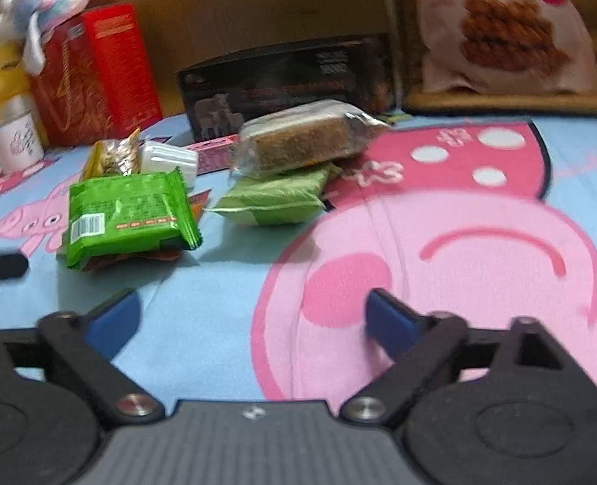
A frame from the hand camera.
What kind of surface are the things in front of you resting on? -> A colorful cartoon-print cloth
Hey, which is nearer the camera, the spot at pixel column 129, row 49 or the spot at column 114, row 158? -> The spot at column 114, row 158
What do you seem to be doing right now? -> I seem to be getting ready to pick up one of the packaged items, with my gripper open and empty.
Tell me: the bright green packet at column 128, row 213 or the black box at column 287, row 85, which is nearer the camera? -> The bright green packet
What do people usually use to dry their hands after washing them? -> A towel
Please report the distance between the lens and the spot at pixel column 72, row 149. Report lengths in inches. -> Roughly 20.6 inches
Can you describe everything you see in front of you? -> My open gripper is over a light blue cloth printed with a big pink cartoon face. Ahead of it are small packaged items, including green packets and a brown item in clear wrapping. Behind them are a dark box, a red box and a clear bag of brown food.
